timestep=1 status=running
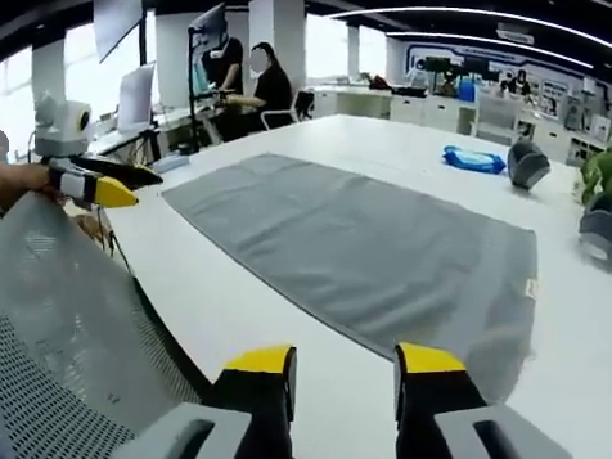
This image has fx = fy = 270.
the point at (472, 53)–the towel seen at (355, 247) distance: 7237 mm.
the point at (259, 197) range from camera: 513 mm.
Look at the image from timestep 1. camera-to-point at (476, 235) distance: 357 mm.
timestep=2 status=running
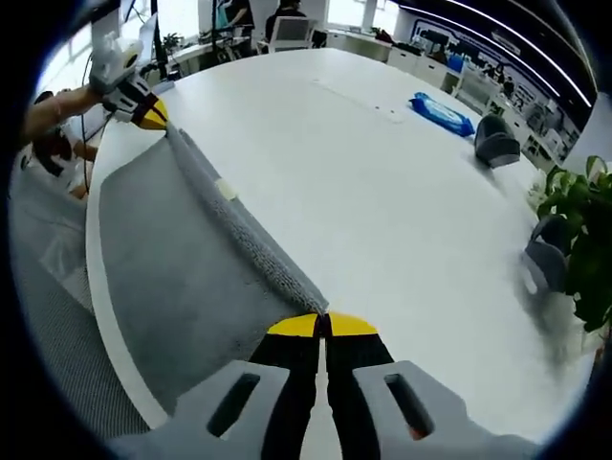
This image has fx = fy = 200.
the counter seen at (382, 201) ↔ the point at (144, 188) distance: 303 mm.
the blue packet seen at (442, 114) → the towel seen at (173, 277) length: 577 mm.
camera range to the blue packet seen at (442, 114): 366 mm.
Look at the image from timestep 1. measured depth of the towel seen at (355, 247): 360 mm.
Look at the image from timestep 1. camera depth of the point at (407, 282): 295 mm.
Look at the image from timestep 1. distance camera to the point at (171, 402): 176 mm.
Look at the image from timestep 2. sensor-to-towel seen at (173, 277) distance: 144 mm.
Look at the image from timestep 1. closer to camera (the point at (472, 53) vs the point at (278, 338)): The point at (278, 338).
